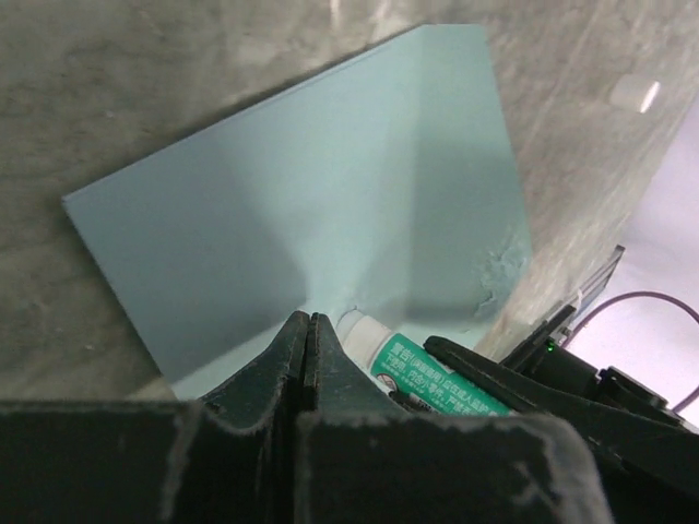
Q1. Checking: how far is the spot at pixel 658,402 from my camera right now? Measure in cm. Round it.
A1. 45 cm.

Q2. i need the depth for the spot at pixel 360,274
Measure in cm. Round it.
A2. 18 cm.

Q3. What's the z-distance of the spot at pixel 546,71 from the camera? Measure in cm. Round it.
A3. 22 cm.

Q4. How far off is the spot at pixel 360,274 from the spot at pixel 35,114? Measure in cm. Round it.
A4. 12 cm.

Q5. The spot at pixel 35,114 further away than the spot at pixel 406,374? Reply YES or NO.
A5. NO.

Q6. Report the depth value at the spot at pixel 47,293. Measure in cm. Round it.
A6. 10 cm.

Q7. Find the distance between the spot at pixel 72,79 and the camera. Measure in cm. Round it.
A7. 8 cm.

